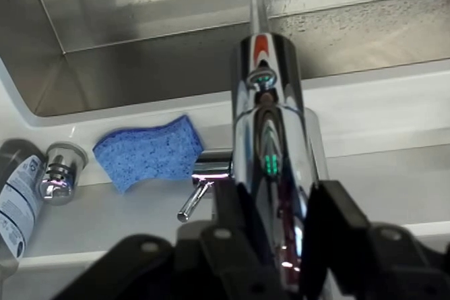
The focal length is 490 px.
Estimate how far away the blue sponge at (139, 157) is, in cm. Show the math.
Real span ≈ 11.0 cm
Edge pixels: (102, 166), (201, 143)
Span in pixels = √((201 - 102)² + (166 - 143)²) = 102 px
Depth = focal length × real span / span in pixels = 490 × 11.0 / 102 = 52.8 cm
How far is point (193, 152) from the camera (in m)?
0.522
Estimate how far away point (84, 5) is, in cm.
63.1
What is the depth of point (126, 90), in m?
0.580
